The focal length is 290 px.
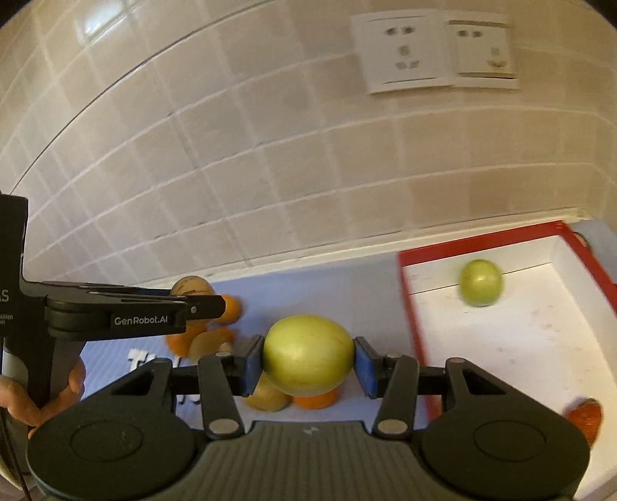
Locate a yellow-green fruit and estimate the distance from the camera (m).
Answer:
(307, 354), 0.117 m

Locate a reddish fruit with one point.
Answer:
(584, 418)

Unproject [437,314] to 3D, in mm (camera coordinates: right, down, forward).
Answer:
(141, 47, 293)

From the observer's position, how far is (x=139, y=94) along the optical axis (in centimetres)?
24.2

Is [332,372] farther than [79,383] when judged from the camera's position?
No

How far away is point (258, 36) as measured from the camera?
0.205 metres

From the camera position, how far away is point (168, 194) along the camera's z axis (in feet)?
1.109

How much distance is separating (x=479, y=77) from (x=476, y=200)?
0.504ft

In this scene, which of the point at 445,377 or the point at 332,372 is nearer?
the point at 445,377

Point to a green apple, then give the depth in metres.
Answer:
[481, 282], 0.252 metres

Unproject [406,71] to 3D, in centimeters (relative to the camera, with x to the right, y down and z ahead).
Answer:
(9.2, -18.9, 21.4)

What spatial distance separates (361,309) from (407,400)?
0.865ft

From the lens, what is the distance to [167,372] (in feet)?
0.251

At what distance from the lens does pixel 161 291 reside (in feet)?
0.767

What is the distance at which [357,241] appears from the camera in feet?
1.213

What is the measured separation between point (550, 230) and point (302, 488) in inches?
14.21

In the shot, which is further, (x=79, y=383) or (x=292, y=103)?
(x=292, y=103)

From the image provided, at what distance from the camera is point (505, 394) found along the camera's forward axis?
61mm

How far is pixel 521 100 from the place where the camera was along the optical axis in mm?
209

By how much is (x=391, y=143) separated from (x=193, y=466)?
31.0cm

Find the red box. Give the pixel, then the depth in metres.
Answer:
(483, 242), 0.269 metres
